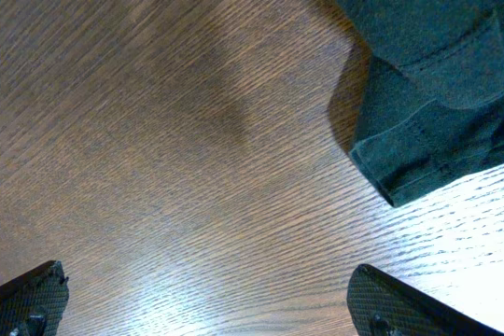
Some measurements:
the dark garment seen at [434, 84] L/R of the fingertips: Right.
estimated depth of the dark garment seen at [434, 84]: 10 cm.
Wrist camera up/down from the gripper's centerline toward the dark garment seen at [434, 84]: Up.
